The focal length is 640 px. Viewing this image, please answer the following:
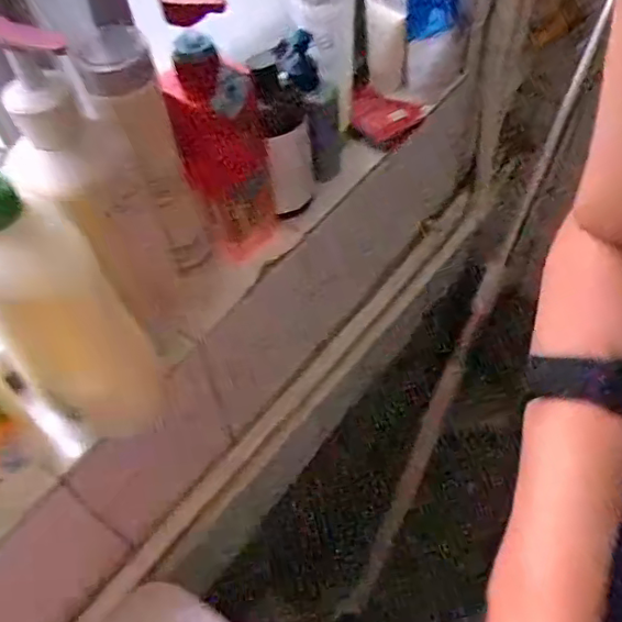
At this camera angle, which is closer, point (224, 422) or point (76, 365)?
point (76, 365)

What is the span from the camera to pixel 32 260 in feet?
1.22

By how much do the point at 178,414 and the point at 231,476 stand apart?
125 millimetres

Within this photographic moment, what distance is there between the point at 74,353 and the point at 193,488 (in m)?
0.31

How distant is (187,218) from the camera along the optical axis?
0.52m

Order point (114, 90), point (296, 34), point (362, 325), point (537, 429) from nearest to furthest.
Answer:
point (537, 429)
point (114, 90)
point (296, 34)
point (362, 325)

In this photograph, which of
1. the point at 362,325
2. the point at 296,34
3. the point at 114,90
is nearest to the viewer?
the point at 114,90

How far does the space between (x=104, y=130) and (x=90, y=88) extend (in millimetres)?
27

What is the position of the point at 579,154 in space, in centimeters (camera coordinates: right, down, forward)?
(29.0, -16.9, 69.3)

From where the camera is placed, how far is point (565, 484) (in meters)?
0.33

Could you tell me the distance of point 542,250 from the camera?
75.9 cm

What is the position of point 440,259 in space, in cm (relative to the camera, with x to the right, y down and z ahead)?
(18.5, -7.3, 92.3)

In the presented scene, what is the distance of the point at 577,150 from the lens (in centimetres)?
68.8

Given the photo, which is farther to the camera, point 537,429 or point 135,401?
point 135,401

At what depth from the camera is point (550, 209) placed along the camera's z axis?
2.393 feet

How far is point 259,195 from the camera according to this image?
59.5 cm

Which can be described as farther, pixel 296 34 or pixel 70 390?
pixel 296 34

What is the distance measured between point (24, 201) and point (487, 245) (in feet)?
2.36

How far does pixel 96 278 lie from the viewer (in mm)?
402

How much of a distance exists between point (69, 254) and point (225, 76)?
0.18m

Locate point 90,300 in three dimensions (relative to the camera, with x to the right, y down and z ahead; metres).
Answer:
(-0.139, -0.007, 0.407)

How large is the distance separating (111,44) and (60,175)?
0.345ft

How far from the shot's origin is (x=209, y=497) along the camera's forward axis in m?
0.70
